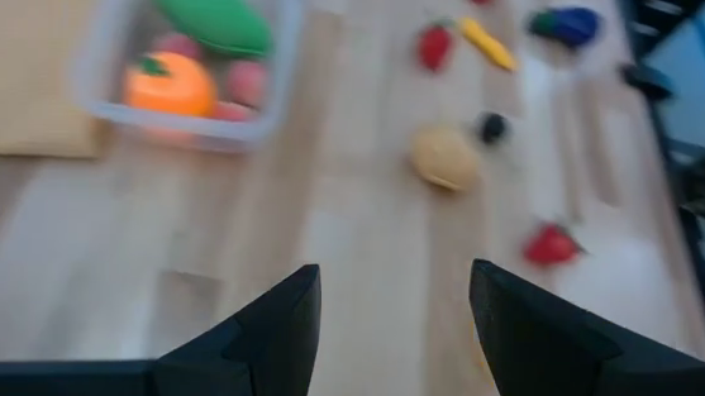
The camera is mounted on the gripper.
front-most of the point at [132, 320], the point at [272, 151]: The point at [132, 320].
the point at [36, 124] depth (from camera): 25.8 centimetres.
shallower of the point at [581, 105] and the point at [546, 378]: The point at [546, 378].
sensor-to-point at [591, 32] distance: 41.7 centimetres.
the point at [75, 267] distance from viewpoint: 24.0 centimetres.
measured distance the point at [272, 151] to the point at [581, 105]: 30.4 centimetres.
the point at [546, 378] to the point at [132, 320] straight line: 23.2 centimetres.
the point at [591, 32] / the point at [75, 267] distance: 49.2 centimetres.
